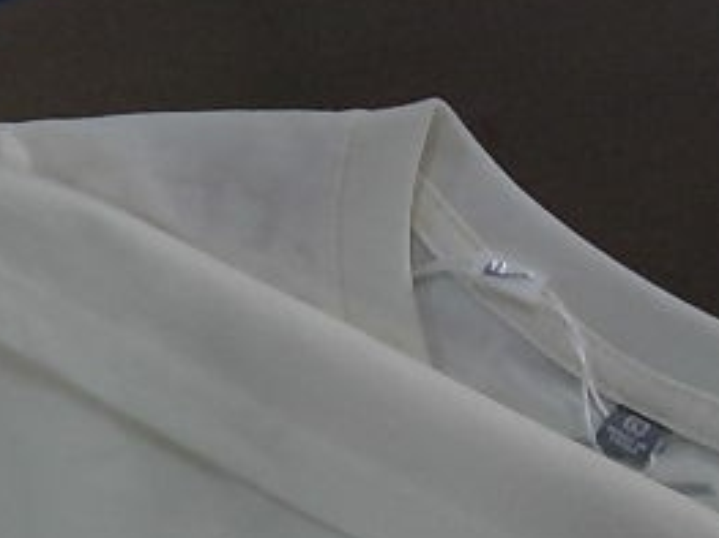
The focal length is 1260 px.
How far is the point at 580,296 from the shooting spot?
30.8 cm

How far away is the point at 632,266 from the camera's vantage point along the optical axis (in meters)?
0.30

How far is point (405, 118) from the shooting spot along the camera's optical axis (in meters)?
0.33

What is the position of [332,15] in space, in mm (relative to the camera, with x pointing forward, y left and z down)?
(348, 7, -67)

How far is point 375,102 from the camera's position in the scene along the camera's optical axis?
338 millimetres

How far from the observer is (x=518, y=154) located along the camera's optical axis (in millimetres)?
321

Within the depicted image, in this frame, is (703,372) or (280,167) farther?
(280,167)

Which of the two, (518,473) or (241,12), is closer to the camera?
(518,473)

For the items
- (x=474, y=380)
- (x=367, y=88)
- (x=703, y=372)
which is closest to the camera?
(x=703, y=372)

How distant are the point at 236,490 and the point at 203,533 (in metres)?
0.01

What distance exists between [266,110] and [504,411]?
106 millimetres

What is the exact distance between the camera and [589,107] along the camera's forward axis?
31.6 cm

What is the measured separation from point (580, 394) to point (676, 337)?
27 mm

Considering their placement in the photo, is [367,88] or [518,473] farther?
[367,88]

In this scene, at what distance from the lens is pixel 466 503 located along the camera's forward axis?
31.0 cm

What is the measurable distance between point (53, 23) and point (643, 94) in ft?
0.57

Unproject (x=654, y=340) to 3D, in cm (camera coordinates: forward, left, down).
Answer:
(30.0, -7.1, 1.7)

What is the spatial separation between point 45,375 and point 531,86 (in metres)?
0.16

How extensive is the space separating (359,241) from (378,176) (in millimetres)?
18

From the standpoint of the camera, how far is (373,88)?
33.9 centimetres

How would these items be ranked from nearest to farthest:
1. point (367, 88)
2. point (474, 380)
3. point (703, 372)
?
point (703, 372) < point (474, 380) < point (367, 88)

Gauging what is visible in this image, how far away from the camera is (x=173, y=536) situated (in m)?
0.34

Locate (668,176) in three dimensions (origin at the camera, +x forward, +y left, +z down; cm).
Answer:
(30.5, -7.5, -2.3)
